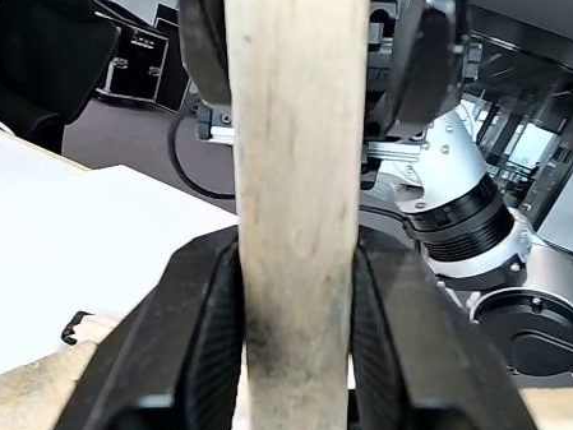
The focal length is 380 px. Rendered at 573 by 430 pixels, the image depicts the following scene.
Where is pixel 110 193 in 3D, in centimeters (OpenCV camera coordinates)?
(-29.1, -3.6, 64.3)

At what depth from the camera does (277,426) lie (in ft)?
0.293

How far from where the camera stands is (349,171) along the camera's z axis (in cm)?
6.9

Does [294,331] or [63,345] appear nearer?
[294,331]

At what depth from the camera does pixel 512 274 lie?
0.894 ft

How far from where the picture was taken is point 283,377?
8.3 centimetres

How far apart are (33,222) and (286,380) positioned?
1.732 ft

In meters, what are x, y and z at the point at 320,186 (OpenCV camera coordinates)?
(0.006, -0.005, 0.069)

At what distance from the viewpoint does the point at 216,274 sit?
0.230ft

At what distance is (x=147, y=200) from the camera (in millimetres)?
665

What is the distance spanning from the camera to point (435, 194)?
261 millimetres

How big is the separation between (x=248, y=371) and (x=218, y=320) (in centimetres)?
2.6

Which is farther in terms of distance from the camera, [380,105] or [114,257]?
[114,257]

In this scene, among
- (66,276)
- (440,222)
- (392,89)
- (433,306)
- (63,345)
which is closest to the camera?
(433,306)

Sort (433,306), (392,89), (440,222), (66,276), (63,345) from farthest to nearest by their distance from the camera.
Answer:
(66,276) > (63,345) > (440,222) > (392,89) > (433,306)

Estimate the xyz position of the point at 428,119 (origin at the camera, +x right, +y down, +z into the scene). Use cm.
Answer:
(3.3, -2.2, 8.8)

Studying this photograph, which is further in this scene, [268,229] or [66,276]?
[66,276]

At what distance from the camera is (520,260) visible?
27.4cm

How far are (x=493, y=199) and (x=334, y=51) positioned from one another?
0.804 ft

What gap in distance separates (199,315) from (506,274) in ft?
0.892

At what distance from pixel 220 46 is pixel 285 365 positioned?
0.217 feet

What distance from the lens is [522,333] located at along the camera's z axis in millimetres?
273
